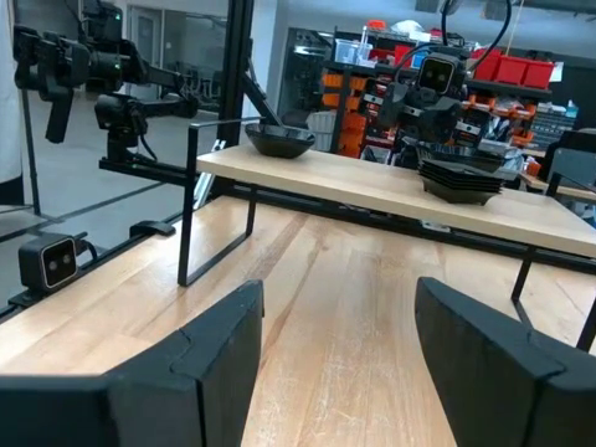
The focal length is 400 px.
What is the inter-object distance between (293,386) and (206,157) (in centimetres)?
24.7

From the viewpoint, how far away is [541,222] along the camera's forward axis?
371 millimetres

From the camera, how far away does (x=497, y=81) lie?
6.864 feet

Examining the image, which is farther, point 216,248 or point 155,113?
point 155,113

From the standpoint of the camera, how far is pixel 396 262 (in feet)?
2.026

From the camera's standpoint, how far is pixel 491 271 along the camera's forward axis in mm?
646

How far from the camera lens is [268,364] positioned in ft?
1.162

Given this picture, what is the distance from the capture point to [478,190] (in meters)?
0.387

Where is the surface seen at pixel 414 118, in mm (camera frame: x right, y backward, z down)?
(157, -544, -142)

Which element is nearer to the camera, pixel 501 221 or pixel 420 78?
pixel 501 221

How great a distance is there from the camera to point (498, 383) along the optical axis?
6.8cm

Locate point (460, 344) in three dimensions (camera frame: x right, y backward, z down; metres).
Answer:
(0.033, -0.081, 0.024)

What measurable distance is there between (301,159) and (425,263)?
28.7 cm

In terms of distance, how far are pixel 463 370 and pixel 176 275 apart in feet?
1.422

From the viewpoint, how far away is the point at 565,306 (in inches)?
21.94

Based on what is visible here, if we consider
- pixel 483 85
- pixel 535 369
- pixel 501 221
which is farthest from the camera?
pixel 483 85

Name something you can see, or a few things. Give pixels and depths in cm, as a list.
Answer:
- board (396,186): 42.1 cm

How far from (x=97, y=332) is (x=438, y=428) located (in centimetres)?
29.9
